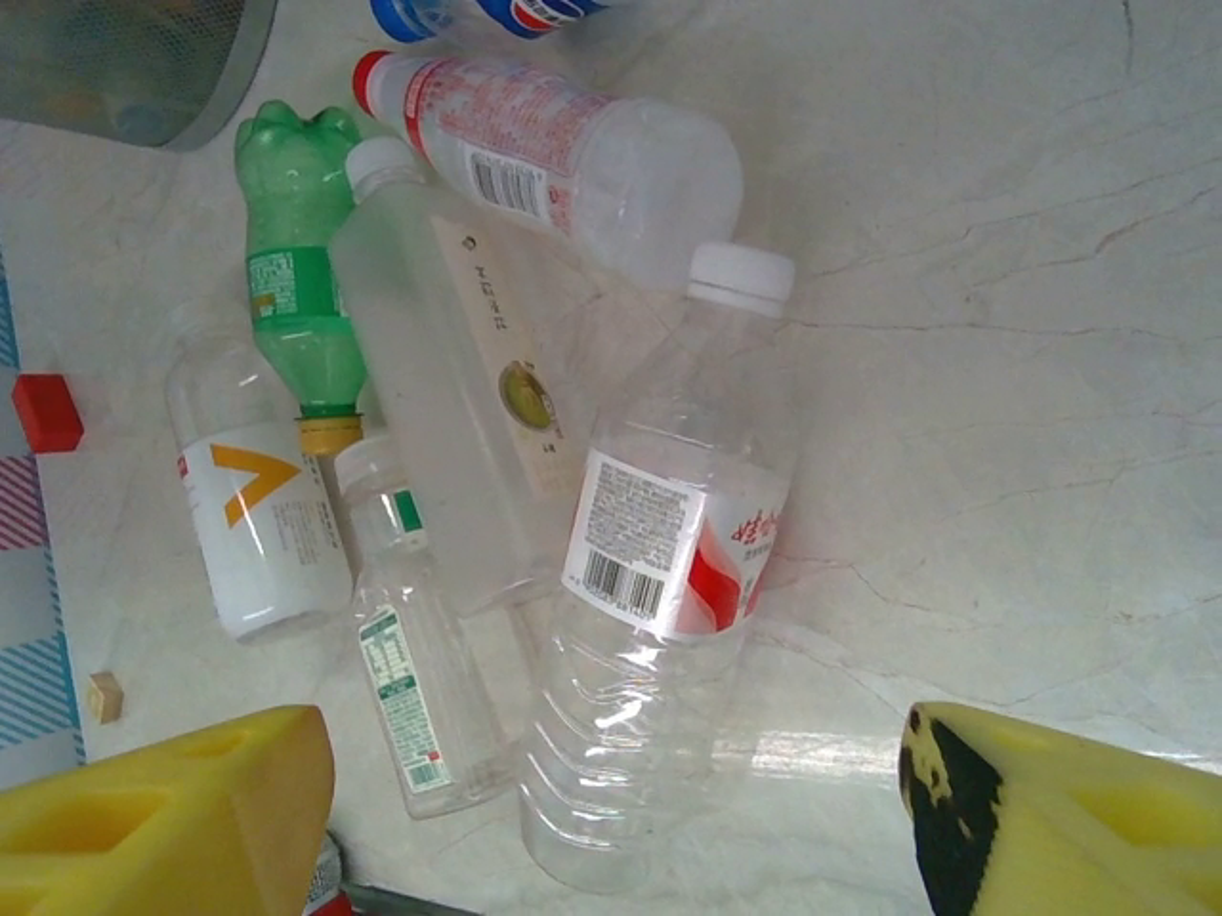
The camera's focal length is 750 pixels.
If the green bottle were picked up and set down at the white cap seen at 732,275, which way would it have moved across the image: left or right?
=> right
Locate the white cap seen at 732,275 first; is the small red block seen at 44,405 on its left or right side in the image?
=> left
is a 3.2 cm opening between the fingers wide enough for the white cap seen at 732,275?
=> yes
in the photo, does the green bottle have to go down or up to get to the small red block seen at 44,405?
=> down
To get the green bottle over to the white cap seen at 732,275, would it have to move closer to the camera or farther from the camera?
=> closer
To reach the small red block seen at 44,405, which is stationary, would the white cap seen at 732,275 move closer to the camera or farther from the camera?
=> farther
